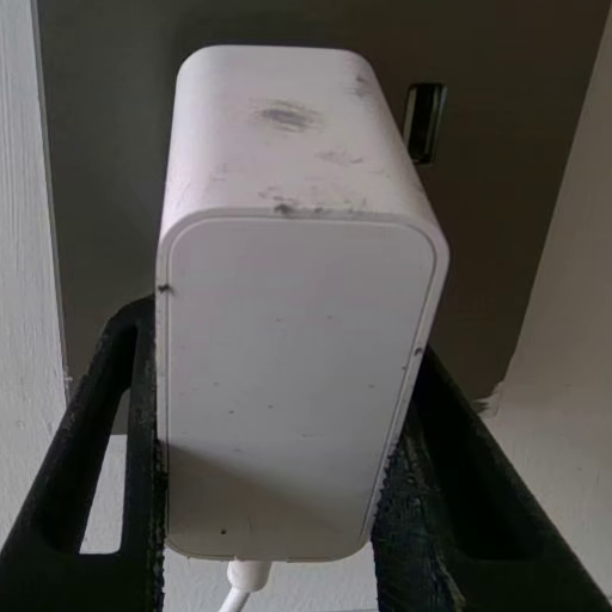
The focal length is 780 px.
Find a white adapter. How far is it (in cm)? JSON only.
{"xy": [304, 252], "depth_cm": 8.3}
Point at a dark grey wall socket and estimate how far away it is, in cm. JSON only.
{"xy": [469, 7], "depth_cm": 11.7}
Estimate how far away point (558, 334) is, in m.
0.162
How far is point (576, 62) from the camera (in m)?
0.123
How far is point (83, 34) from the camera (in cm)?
11.6
